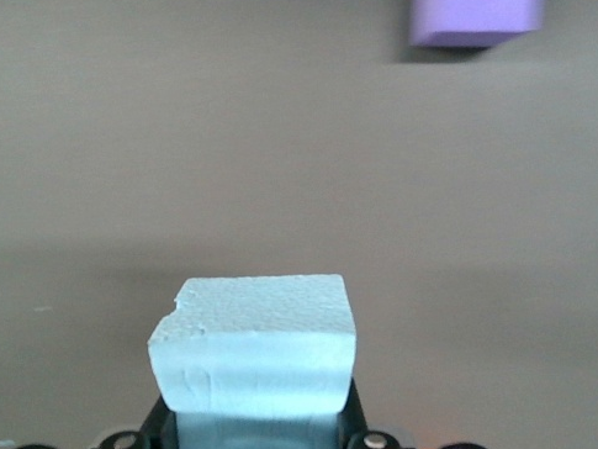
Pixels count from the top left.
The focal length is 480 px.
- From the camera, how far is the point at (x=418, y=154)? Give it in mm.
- 387 millimetres.
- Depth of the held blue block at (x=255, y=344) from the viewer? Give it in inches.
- 4.9 inches.
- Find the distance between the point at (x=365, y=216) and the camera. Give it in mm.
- 397 millimetres.
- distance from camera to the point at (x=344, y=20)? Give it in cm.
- 36.8 centimetres.
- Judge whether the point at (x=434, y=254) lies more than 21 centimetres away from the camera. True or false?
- True.
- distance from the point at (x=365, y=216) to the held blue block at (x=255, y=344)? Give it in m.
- 0.282 metres.
